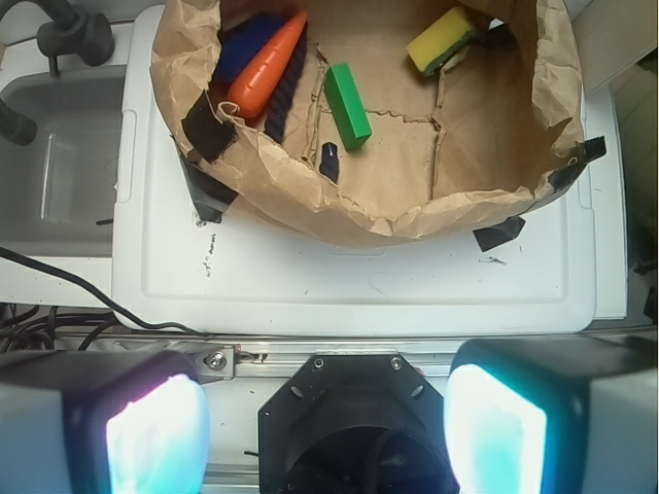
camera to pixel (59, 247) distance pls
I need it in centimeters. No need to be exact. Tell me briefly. In camera coordinates, pixel (59, 247) has a depth of 30 centimeters.
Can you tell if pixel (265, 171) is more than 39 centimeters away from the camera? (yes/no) no
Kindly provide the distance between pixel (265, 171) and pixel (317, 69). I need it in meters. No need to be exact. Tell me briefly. Taking depth into account, pixel (265, 171) and pixel (317, 69) are 0.18 meters apart.
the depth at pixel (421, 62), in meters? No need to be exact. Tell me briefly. Pixel (421, 62) is at a depth of 0.27 meters.
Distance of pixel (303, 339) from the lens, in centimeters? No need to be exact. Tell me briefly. The distance between the lens and pixel (303, 339) is 28 centimeters.
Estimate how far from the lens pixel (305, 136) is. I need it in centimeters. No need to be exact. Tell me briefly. Seen from the camera, pixel (305, 136) lies at a depth of 29 centimeters.
